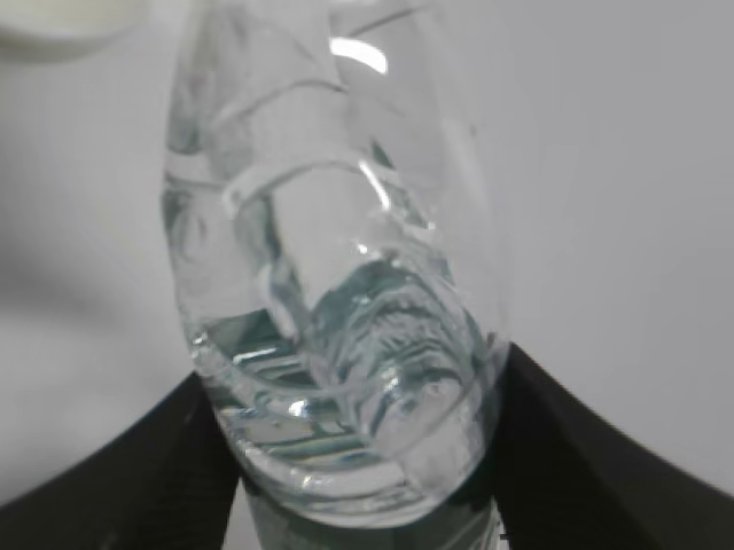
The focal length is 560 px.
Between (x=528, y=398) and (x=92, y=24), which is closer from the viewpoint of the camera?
(x=528, y=398)

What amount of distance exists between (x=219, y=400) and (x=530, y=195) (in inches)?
13.02

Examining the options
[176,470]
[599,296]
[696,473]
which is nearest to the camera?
[176,470]

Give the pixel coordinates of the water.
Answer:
(345, 425)

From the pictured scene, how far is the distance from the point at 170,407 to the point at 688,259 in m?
0.334

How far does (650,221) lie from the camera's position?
0.351 metres

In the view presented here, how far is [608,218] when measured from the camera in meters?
0.363

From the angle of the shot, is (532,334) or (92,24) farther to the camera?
(532,334)

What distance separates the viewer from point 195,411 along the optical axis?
0.089 metres

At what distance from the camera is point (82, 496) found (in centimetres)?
6.8

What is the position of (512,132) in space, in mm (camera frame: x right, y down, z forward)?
(101, -87, 403)

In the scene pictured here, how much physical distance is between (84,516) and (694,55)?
41.2cm

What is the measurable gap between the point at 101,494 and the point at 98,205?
0.181 meters

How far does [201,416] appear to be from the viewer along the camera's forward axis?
0.088m

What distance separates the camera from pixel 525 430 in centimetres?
8.9

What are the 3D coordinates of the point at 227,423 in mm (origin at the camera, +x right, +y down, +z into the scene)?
(-25, 29, 98)

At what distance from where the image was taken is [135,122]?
25.8cm

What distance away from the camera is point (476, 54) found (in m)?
0.426
